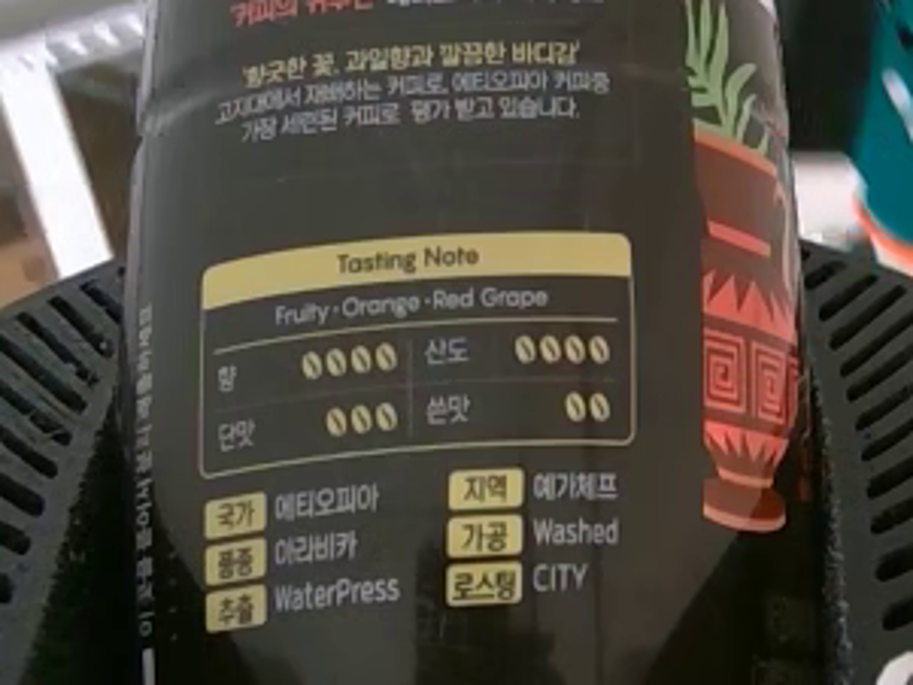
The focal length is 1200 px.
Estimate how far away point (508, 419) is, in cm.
8.5
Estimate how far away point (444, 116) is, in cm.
9.0
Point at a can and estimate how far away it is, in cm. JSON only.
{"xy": [474, 537], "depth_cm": 8.3}
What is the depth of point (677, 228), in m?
0.09
